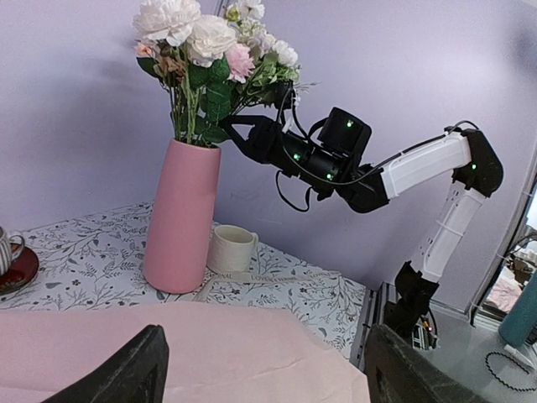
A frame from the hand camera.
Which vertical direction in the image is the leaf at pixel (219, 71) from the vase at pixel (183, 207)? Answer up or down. Up.
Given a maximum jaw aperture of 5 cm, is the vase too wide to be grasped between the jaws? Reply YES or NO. YES.
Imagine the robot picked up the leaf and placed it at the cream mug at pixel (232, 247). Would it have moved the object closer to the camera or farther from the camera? Farther.
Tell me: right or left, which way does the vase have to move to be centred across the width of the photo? Right.
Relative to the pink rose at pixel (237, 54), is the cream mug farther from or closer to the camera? Farther.
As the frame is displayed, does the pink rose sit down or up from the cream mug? Up.
